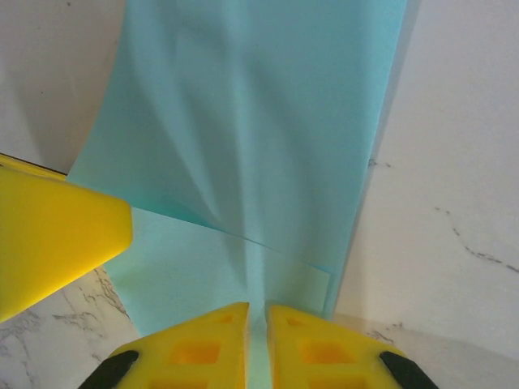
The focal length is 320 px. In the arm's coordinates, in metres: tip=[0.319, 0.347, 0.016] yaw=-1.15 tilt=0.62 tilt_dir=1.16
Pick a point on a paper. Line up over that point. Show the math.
Paper: pixel (235, 129)
Spot straight below the gripper: (263, 318)
Gap right in the picture ≈ -0.010 m
Gap up in the picture ≈ 0.057 m
Picture right, in the arm's axes = (cos(yaw), sin(yaw)) = (cos(-1.15), sin(-1.15)) = (0.408, -0.913)
Picture up, in the arm's axes = (-sin(yaw), cos(yaw)) = (0.913, 0.408)
Move = gap right × picture right + gap up × picture up = -0.010 × (0.408, -0.913) + 0.057 × (0.913, 0.408) = (0.048, 0.032) m
Target = tip + move = (0.319, 0.347) + (0.048, 0.032) = (0.367, 0.379) m
Length of the move = √(0.048² + 0.032²) = 0.058 m
Lined up to begin with (within 0.02 m)? 0.058 ≥ 0.02, so no
